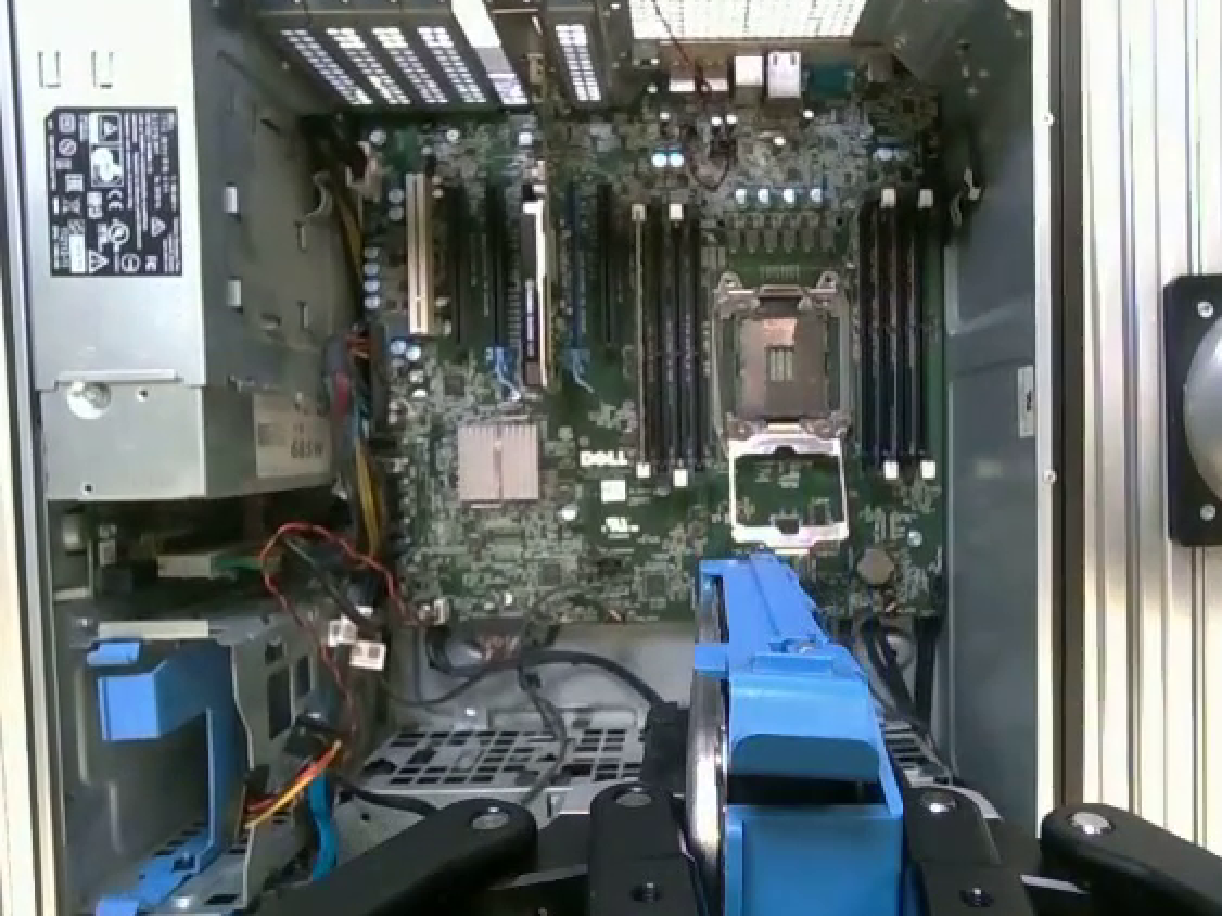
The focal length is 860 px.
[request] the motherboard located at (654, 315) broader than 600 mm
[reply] No.
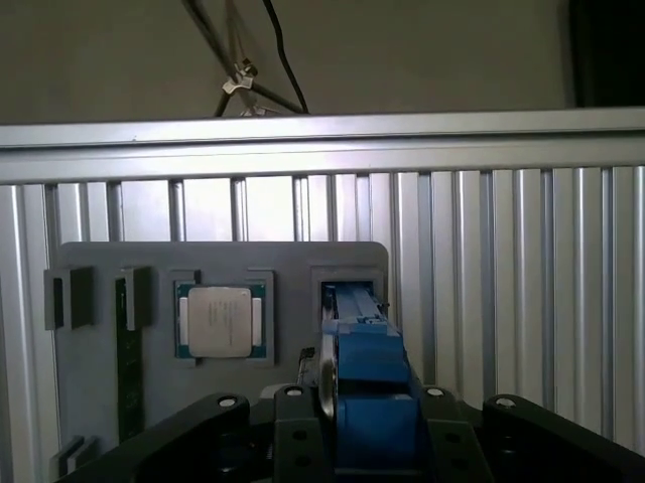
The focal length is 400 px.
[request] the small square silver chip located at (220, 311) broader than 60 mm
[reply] No.
